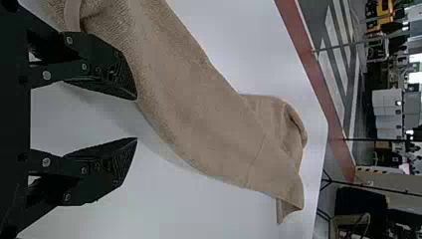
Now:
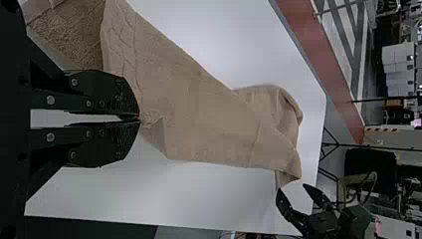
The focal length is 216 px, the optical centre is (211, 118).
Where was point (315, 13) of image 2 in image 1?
[312, 50]
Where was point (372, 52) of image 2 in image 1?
[363, 94]
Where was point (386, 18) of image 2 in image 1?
[376, 64]
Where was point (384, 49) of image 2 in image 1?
[374, 92]
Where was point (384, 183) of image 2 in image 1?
[374, 228]
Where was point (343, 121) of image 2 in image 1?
[335, 158]
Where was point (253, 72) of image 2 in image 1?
[259, 80]
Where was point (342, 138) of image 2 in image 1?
[335, 175]
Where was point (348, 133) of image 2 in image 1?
[340, 171]
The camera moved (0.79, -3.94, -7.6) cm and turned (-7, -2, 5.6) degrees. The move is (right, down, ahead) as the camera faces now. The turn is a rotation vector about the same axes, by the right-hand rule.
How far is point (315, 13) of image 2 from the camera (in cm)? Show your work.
In image 1: (312, 50)
Lens distortion: small
With the camera's turn undone = (312, 50) rotated by (7, 2, -5.6) degrees = (318, 7)
Shift in y = 7 - 13 = -6 px, too small to triangulate
Depth ≈ 317.3 cm
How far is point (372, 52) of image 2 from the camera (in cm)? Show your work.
In image 1: (363, 94)
Lens distortion: small
With the camera's turn undone = (363, 94) rotated by (7, 2, -5.6) degrees = (374, 50)
Shift in x = 374 - 372 = 2 px, too small to triangulate
Depth ≈ 719.7 cm
